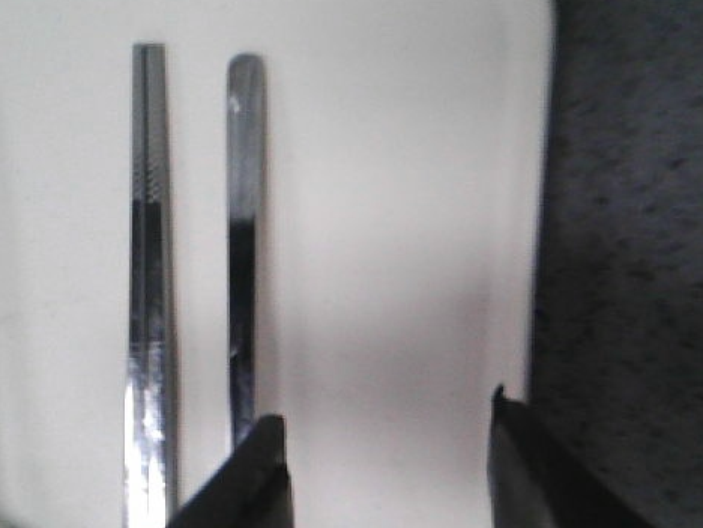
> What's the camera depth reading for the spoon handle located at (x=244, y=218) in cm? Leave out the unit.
18.8
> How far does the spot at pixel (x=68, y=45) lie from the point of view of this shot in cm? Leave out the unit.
19.4
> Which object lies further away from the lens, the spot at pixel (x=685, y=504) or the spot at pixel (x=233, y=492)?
spot at pixel (x=685, y=504)
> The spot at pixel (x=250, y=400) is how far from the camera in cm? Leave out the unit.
18.8
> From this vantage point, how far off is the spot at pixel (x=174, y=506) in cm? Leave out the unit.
19.1
